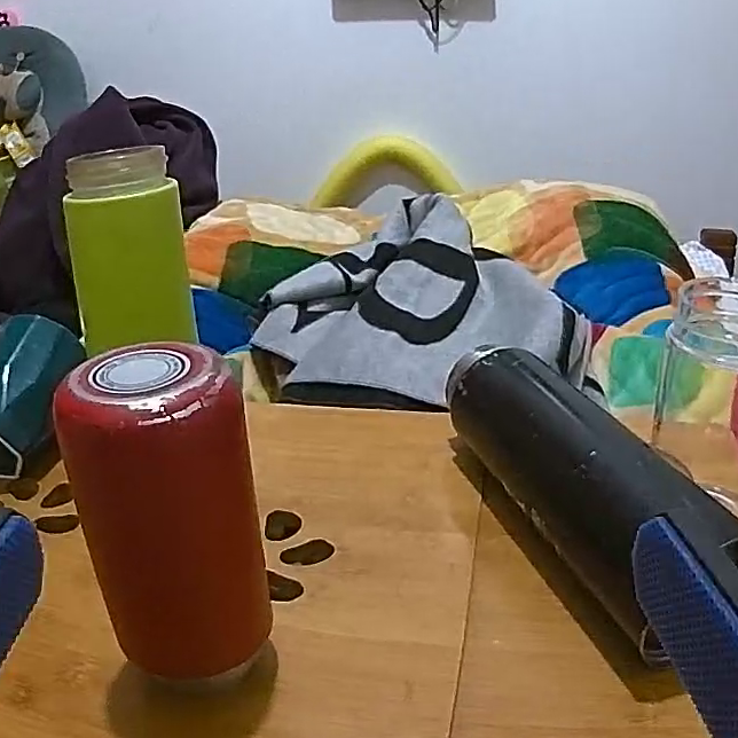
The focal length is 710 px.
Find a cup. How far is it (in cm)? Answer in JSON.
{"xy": [725, 393], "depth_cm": 26.9}
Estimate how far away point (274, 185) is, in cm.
197.8
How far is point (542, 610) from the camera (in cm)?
27.7
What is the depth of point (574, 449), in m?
0.29
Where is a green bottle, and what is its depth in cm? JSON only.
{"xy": [120, 202], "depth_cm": 33.4}
